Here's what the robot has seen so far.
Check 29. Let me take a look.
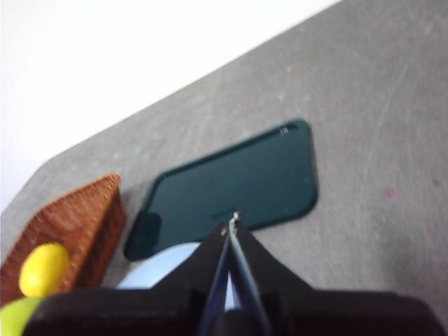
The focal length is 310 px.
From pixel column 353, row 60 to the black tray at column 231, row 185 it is 26.3 cm.
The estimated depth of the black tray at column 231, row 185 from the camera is 39.6 cm.
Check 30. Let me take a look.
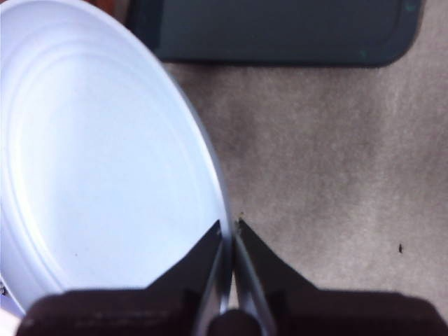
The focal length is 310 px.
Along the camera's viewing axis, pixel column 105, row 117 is 16.3 cm out.
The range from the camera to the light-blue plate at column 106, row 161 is 17.2 cm.
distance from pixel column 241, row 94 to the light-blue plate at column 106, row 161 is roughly 14.1 cm
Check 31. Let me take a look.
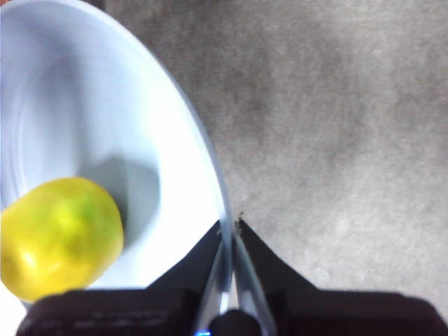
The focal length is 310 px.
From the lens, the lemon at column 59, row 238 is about 14.4 cm away.
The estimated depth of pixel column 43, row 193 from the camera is 15.6 cm.
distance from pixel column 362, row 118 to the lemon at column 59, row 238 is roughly 16.5 cm
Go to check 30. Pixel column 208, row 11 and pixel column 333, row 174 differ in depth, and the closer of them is pixel column 333, row 174.
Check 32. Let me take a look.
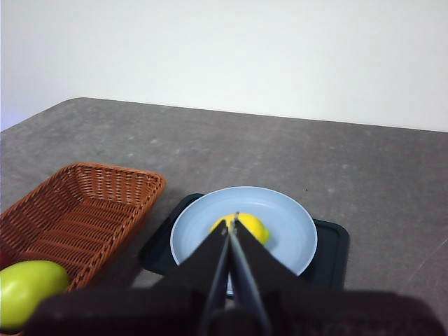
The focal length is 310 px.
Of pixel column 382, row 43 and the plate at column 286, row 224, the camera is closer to the plate at column 286, row 224.
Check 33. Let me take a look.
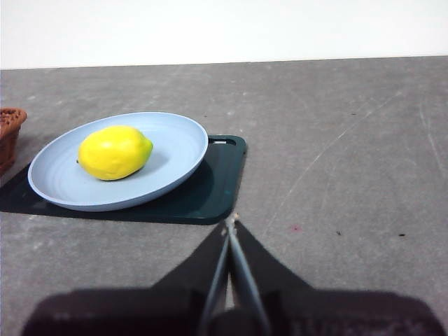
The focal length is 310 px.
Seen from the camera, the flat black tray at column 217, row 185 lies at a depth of 34.0 cm.
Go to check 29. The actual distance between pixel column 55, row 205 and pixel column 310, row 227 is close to 42.8 cm.
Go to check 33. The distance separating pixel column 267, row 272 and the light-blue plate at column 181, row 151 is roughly 31.2 cm.
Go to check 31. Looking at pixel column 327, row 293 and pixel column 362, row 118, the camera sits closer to pixel column 327, row 293.
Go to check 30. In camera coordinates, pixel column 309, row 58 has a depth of 24.5 cm.
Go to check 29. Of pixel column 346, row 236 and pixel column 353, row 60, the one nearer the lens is pixel column 346, row 236.
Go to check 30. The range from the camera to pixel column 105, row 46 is 14.4 cm.
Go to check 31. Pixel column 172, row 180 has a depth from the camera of 15.2 cm.
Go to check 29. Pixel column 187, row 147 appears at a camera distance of 55.1 cm.
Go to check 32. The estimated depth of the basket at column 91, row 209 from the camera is 52.2 cm.
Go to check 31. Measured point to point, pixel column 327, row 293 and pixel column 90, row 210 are 13.2 cm apart.
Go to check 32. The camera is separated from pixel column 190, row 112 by 86.2 cm.
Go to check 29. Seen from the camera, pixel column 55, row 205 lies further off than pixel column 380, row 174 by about 22.4 cm.
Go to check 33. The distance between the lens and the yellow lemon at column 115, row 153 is 32.8 cm.
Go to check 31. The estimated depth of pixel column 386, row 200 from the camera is 17.5 cm.
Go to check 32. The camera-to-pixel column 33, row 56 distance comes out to 97.8 cm.
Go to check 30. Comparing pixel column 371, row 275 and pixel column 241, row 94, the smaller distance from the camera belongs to pixel column 371, row 275.
